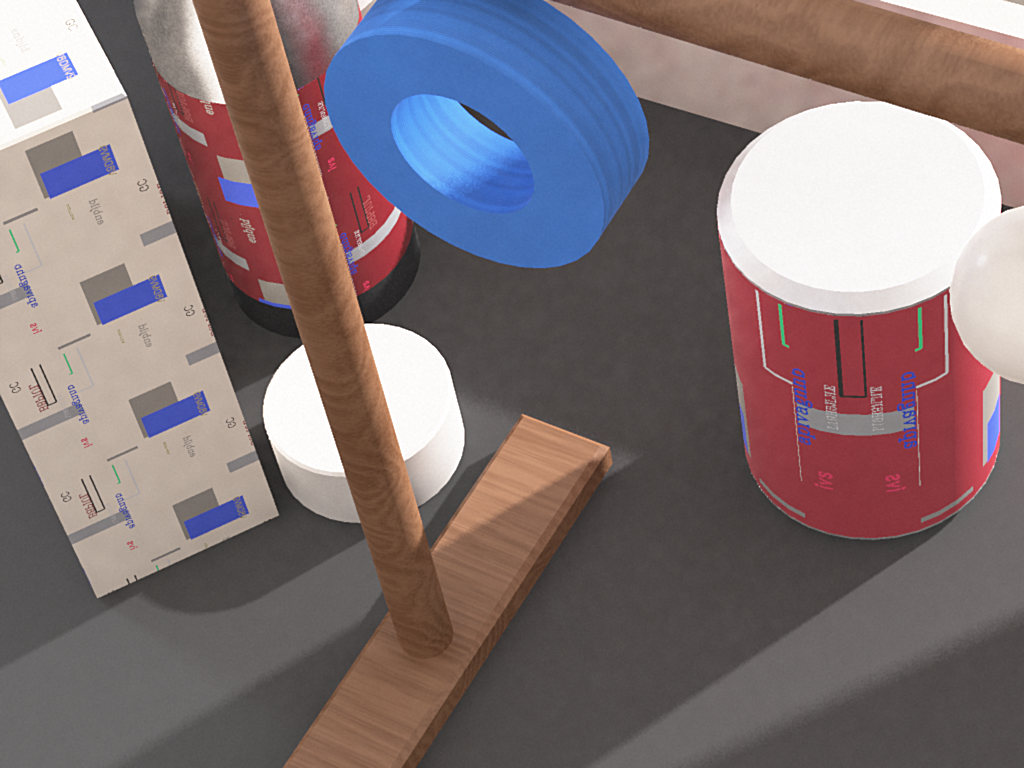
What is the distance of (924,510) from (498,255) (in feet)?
0.815

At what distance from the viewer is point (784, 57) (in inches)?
18.49

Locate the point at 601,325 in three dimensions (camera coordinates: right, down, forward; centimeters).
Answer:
(2.8, -1.8, 83.0)

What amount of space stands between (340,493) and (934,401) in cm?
17.8

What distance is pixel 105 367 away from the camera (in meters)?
0.724

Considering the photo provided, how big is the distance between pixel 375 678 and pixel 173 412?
0.093 metres

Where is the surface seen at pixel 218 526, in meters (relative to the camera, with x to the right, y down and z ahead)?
(-0.087, 0.042, 0.793)

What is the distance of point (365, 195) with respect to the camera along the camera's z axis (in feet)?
2.642

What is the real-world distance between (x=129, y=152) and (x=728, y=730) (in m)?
0.227

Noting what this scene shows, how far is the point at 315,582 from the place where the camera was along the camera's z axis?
785 mm

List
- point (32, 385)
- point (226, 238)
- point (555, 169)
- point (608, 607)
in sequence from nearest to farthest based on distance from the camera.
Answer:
point (555, 169)
point (32, 385)
point (608, 607)
point (226, 238)

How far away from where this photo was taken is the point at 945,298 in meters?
0.687

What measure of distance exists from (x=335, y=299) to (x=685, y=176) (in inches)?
10.15

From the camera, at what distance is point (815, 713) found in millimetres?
735

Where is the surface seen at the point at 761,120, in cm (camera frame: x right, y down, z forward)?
(8.0, -8.5, 86.4)

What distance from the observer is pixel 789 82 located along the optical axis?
2.765 feet

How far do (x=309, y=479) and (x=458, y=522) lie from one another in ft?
0.151

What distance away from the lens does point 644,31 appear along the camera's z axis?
33.82 inches

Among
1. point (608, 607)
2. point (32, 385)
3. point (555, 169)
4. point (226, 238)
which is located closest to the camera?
point (555, 169)

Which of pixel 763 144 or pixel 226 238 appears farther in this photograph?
pixel 226 238

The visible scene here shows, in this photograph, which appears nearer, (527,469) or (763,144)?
(763,144)

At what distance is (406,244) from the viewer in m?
0.839

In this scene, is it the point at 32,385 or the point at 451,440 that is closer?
the point at 32,385
